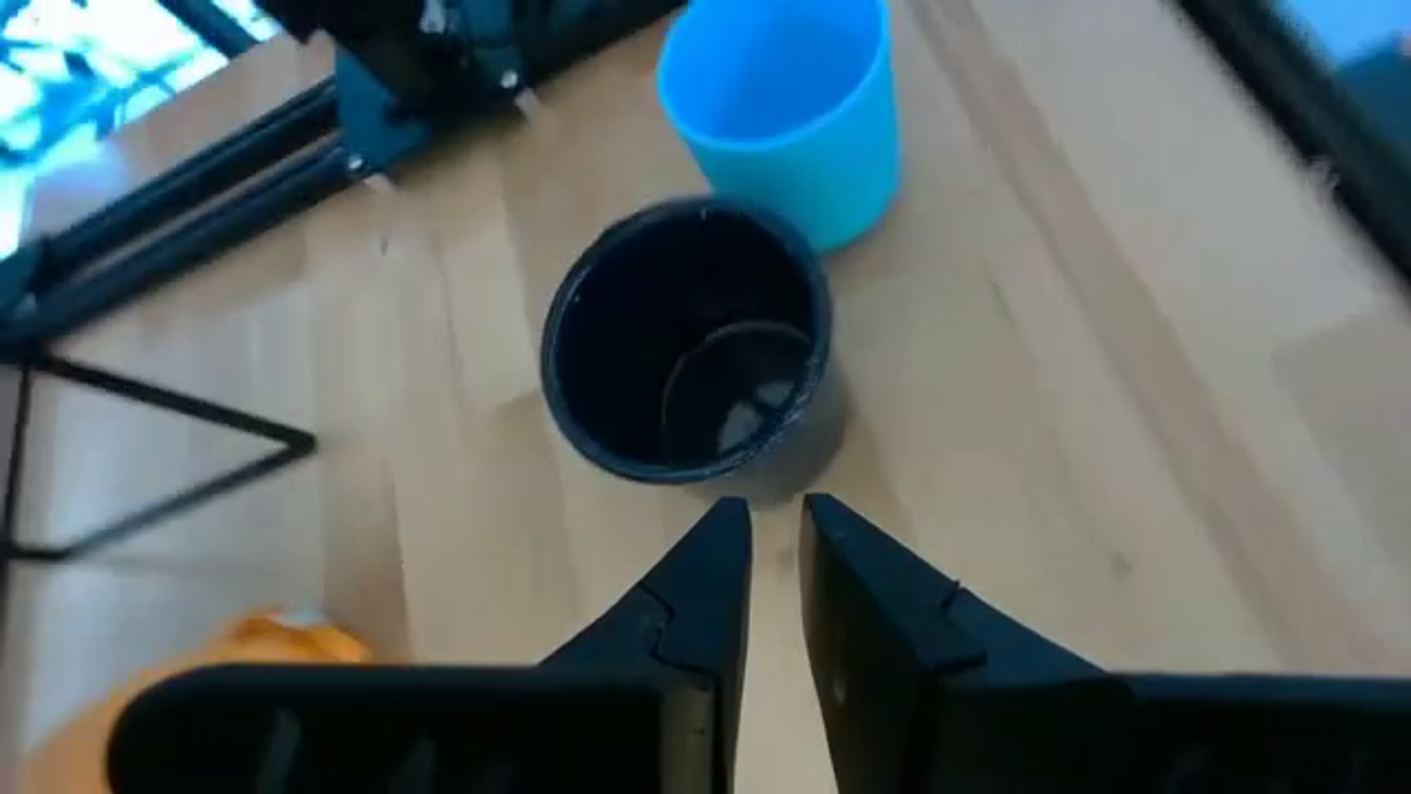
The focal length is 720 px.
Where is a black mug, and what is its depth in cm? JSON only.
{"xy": [688, 329], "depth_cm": 31.8}
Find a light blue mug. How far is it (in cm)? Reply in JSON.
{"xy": [777, 95], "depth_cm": 29.1}
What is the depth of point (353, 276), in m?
0.427
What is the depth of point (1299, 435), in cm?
24.5
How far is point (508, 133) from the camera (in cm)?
42.3
